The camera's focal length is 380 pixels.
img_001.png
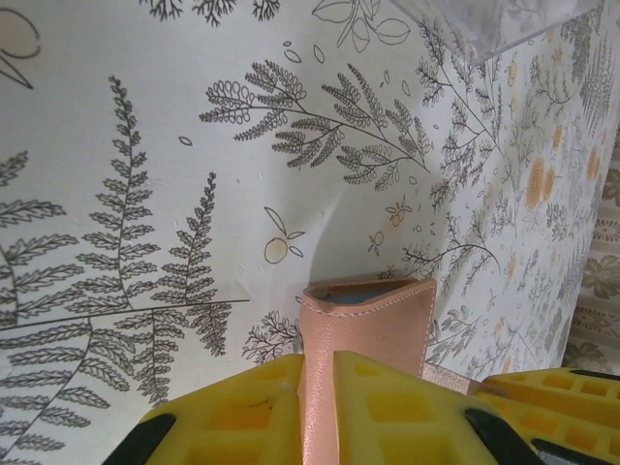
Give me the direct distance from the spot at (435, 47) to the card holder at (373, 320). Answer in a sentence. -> From the spot at (435, 47) to the card holder at (373, 320) it is 0.112 m.
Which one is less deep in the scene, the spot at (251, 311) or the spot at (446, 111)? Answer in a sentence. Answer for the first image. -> Looking at the spot at (251, 311) and the spot at (446, 111), the camera sits closer to the spot at (251, 311).
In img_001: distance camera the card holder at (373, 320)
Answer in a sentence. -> The estimated depth of the card holder at (373, 320) from the camera is 0.117 m.
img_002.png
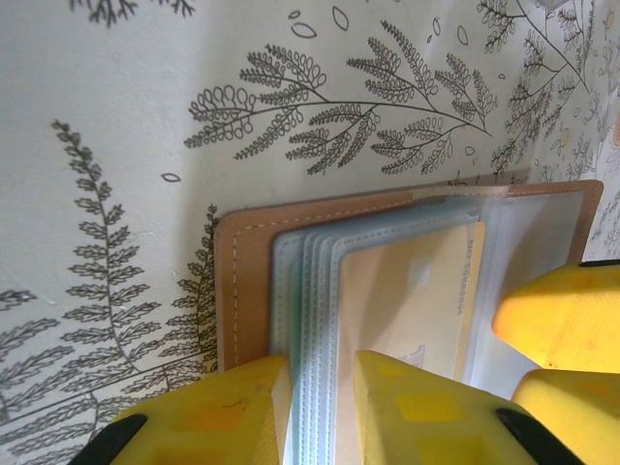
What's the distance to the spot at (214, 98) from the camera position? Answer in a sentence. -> From the look of it, the spot at (214, 98) is 0.068 m from the camera.
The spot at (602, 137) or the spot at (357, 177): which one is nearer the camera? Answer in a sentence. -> From the camera's viewpoint, the closer of the spot at (602, 137) and the spot at (357, 177) is the spot at (357, 177).
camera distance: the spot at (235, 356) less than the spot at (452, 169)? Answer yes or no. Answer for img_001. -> Yes.
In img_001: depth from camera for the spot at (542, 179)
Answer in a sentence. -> The spot at (542, 179) lies at roughly 0.301 m from the camera.
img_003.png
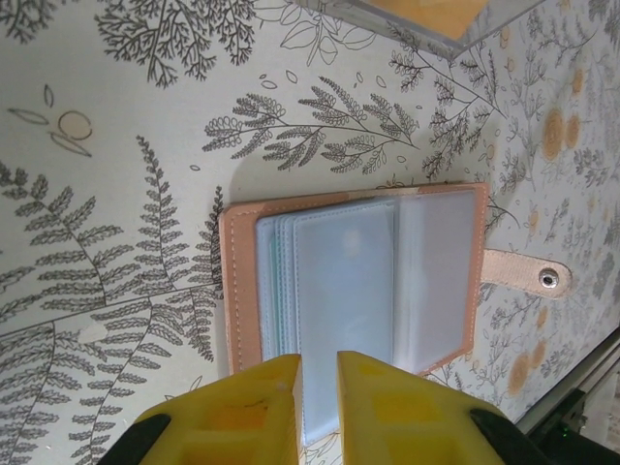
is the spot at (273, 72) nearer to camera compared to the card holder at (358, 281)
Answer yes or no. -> Yes.
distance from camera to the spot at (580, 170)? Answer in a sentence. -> The distance between the lens and the spot at (580, 170) is 0.343 m.
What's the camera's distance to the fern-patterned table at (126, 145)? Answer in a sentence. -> The camera is separated from the fern-patterned table at (126, 145) by 0.106 m.
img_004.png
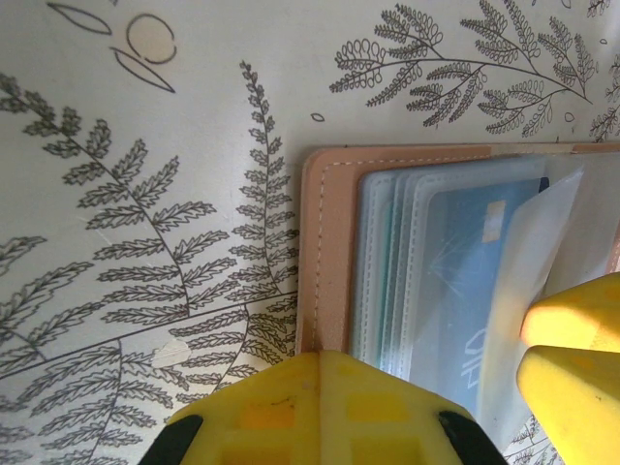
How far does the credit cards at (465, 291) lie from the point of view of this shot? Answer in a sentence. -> The distance between the camera and the credit cards at (465, 291) comes out to 0.105 m.
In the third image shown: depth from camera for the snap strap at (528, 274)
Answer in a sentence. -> The snap strap at (528, 274) sits 0.217 m from the camera.
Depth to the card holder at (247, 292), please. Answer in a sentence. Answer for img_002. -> Relative to the camera, the card holder at (247, 292) sits at a depth of 0.083 m.
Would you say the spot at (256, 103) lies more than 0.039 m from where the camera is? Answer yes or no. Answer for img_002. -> Yes.
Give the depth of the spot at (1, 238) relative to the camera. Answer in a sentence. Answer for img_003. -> From the look of it, the spot at (1, 238) is 0.092 m from the camera.
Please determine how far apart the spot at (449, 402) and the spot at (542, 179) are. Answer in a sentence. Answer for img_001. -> The spot at (449, 402) and the spot at (542, 179) sit about 0.294 m from each other.
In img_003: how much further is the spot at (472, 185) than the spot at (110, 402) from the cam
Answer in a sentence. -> Taking the spot at (110, 402) as the reference, the spot at (472, 185) is farther away by 0.088 m.
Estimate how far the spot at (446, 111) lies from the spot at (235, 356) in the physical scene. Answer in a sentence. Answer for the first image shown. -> The spot at (235, 356) and the spot at (446, 111) sit about 0.136 m from each other.
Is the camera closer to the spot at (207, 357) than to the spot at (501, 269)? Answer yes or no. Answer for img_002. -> Yes.
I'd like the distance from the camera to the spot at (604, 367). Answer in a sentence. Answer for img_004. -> The estimated depth of the spot at (604, 367) from the camera is 0.093 m.
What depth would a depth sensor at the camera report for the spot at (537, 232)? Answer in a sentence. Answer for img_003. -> Relative to the camera, the spot at (537, 232) sits at a depth of 0.301 m.
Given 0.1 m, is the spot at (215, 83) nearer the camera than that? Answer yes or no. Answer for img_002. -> Yes.
